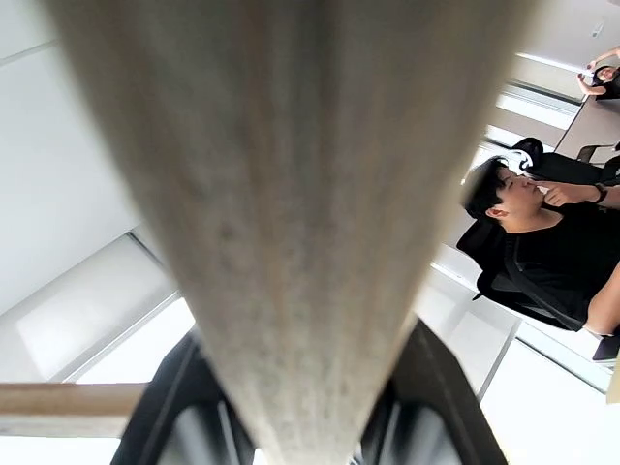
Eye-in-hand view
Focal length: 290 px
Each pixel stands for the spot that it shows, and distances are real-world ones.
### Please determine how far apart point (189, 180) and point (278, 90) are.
Around 0.018 meters.

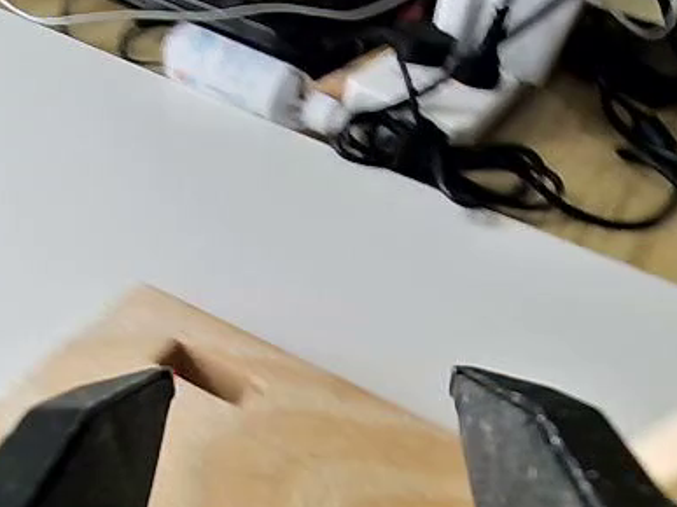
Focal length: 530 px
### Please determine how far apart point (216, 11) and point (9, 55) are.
Around 0.155 meters.

